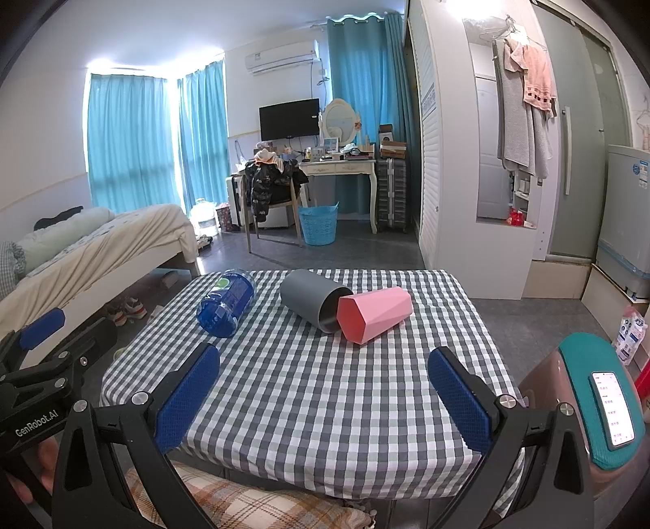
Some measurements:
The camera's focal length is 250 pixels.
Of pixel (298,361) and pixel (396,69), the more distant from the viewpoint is pixel (396,69).
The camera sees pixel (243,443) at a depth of 19.9 centimeters.
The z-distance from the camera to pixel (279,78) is 224.4 centimeters.
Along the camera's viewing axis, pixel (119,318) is 118.0 centimeters out.
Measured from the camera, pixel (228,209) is 282.8 centimeters away.
